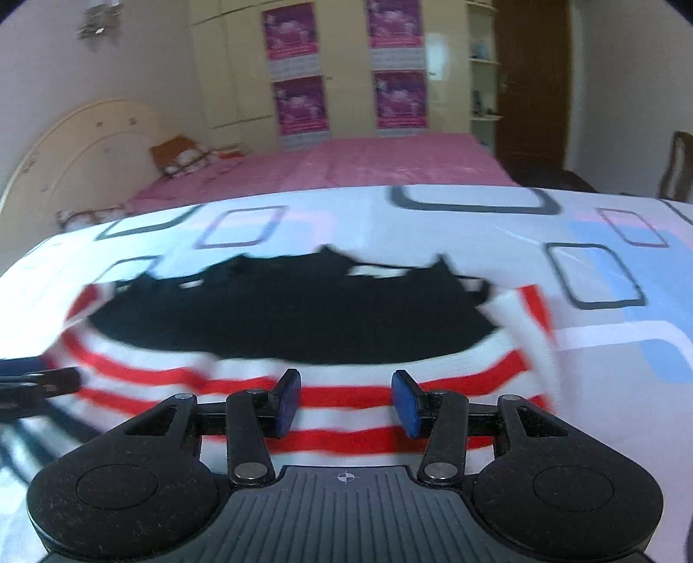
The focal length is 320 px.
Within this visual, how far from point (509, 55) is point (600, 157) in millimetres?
1159

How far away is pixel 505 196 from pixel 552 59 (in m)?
2.893

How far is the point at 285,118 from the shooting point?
2.079m

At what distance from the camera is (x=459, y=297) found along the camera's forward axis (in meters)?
0.232

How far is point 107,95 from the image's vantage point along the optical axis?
1.057 m

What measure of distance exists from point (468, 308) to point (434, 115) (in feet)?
7.525

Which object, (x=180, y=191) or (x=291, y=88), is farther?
(x=291, y=88)

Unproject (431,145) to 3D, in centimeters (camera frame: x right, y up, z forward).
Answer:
(43.0, 77.5, 145.6)

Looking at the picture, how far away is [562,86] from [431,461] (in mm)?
3347

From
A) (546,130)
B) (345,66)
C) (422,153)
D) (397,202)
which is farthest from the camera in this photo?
(546,130)

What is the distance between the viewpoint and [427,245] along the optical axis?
1.040 ft

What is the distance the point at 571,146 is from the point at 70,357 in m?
3.530

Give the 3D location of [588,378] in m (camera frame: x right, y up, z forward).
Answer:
(0.167, -0.054, 0.172)

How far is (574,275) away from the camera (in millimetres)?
259

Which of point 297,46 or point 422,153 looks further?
point 297,46

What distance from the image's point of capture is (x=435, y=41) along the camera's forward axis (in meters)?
1.631

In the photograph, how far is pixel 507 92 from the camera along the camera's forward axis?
209.5 centimetres

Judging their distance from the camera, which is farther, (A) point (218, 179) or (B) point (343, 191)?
(A) point (218, 179)

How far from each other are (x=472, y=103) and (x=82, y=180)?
102.07 inches

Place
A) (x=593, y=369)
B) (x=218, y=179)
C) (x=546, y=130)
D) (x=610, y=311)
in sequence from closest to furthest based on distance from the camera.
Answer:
(x=593, y=369) < (x=610, y=311) < (x=218, y=179) < (x=546, y=130)

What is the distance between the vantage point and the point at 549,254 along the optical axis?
28.8 cm

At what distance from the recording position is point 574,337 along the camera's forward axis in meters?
0.202

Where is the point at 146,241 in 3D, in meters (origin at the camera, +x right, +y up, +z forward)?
(-0.303, 0.090, 0.419)
